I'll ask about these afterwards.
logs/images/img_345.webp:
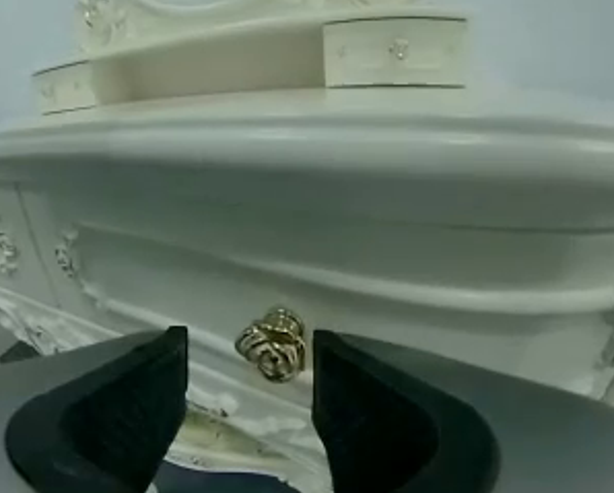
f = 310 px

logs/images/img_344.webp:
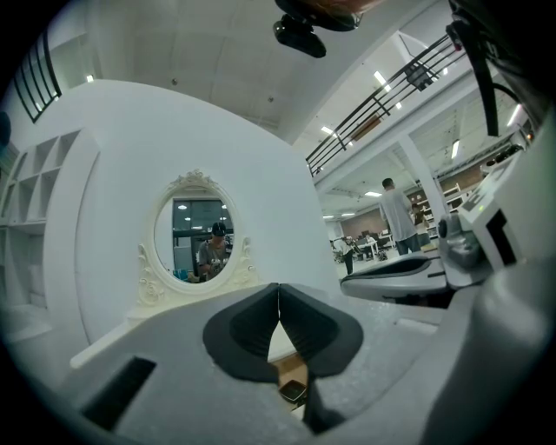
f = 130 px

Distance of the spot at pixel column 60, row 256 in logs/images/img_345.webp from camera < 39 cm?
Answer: Yep
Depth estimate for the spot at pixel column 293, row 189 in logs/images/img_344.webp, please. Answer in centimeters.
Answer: 104.8 cm
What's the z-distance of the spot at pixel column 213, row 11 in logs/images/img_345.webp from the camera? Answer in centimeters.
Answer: 37.0 cm
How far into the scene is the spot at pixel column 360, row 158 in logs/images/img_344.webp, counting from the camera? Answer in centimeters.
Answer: 237.1 cm
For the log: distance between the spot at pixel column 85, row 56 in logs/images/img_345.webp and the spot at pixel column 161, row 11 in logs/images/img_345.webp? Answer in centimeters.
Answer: 14.9 cm
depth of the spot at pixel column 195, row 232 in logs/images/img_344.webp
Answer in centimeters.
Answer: 65.1 cm
